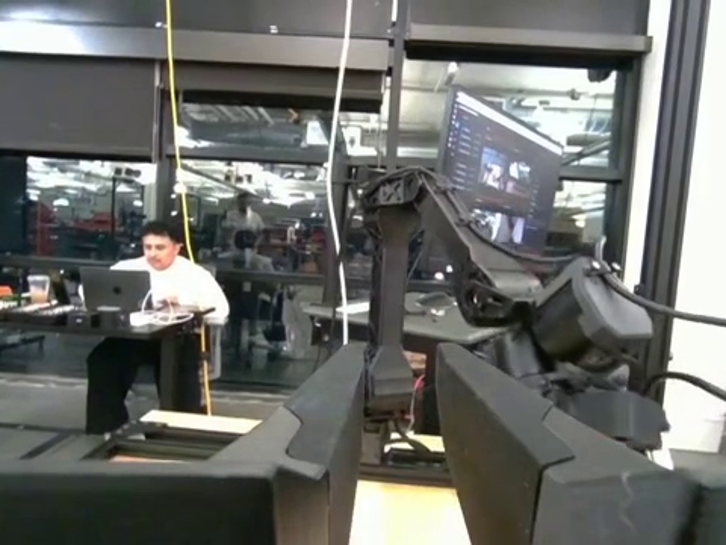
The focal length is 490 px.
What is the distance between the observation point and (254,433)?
65 millimetres

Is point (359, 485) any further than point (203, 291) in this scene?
No

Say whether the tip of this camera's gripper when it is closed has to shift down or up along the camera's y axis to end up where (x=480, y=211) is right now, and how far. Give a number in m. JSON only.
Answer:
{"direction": "up", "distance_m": 0.161}

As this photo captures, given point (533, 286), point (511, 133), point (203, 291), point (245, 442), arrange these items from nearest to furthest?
point (245, 442) → point (533, 286) → point (511, 133) → point (203, 291)

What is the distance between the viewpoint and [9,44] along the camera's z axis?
311.2 cm

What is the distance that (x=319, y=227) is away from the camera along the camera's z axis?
337.3 cm

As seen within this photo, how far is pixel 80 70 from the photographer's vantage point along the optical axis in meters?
3.129

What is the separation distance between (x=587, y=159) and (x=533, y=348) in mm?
3456

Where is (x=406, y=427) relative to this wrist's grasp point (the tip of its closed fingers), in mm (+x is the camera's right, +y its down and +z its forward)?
(53, 197, 575)

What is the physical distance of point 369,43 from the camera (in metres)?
3.311

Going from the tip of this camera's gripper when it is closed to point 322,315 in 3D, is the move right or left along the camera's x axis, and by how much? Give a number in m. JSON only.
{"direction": "left", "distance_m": 0.106}

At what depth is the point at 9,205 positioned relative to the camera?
3.257 m

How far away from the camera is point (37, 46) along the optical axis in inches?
122.51

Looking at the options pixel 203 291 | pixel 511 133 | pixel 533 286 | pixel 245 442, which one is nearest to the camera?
pixel 245 442

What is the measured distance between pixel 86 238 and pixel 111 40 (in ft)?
4.287

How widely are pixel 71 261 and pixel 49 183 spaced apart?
548mm

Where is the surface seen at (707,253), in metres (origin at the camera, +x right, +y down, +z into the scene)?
(2.282, -0.125, 3.270)

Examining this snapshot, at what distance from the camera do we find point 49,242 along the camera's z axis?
328.7cm

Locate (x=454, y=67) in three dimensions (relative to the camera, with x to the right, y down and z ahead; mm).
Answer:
(640, -1434, 3445)

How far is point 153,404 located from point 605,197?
121.21 inches

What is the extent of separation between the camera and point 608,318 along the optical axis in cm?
36.7

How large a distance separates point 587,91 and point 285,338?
2.718 m

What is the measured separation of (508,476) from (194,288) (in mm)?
2618

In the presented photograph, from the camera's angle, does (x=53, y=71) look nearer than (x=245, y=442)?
No

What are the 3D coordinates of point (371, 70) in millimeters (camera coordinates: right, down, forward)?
(55, -1371, 3333)

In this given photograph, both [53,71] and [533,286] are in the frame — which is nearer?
[533,286]

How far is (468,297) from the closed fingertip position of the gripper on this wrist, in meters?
0.402
